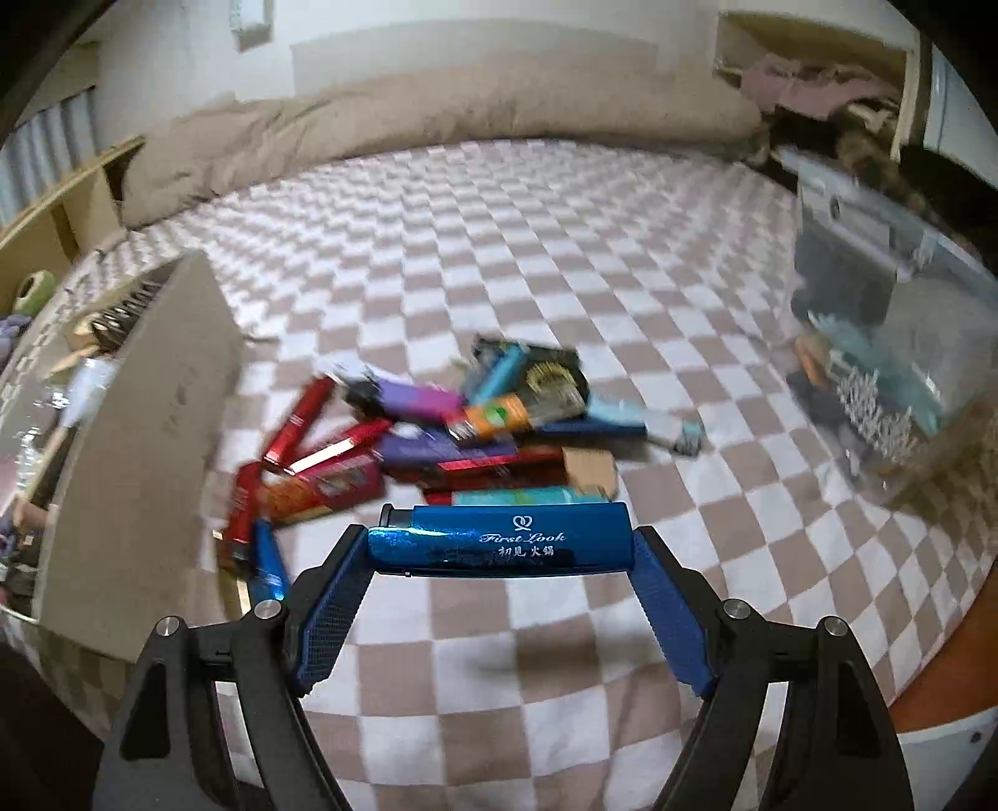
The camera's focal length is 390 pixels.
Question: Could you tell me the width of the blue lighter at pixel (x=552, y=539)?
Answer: 0.021 metres

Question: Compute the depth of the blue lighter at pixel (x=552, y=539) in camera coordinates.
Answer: 0.108 metres

